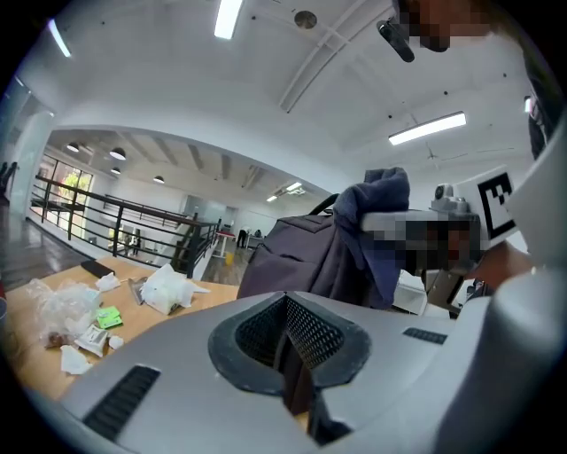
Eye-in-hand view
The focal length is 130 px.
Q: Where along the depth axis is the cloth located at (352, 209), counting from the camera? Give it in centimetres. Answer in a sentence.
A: The cloth located at (352, 209) lies at roughly 13 cm from the camera.
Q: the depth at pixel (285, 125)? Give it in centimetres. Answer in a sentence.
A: Pixel (285, 125) is at a depth of 214 cm.
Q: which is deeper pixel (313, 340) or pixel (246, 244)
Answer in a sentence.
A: Between pixel (313, 340) and pixel (246, 244), the more distant from the lens is pixel (246, 244).
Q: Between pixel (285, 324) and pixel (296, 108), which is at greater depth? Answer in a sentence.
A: Between pixel (285, 324) and pixel (296, 108), the object deeper in the scene is pixel (296, 108).
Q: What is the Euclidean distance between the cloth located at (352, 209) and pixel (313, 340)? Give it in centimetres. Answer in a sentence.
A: distance from the cloth located at (352, 209) to pixel (313, 340) is roughly 12 cm
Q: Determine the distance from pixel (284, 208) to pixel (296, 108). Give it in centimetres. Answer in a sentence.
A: Going straight from pixel (284, 208) to pixel (296, 108) covers 365 cm.
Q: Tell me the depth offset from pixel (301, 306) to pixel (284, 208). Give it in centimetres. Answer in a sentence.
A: Behind pixel (301, 306), at a greater camera distance, sits pixel (284, 208), by 527 cm.
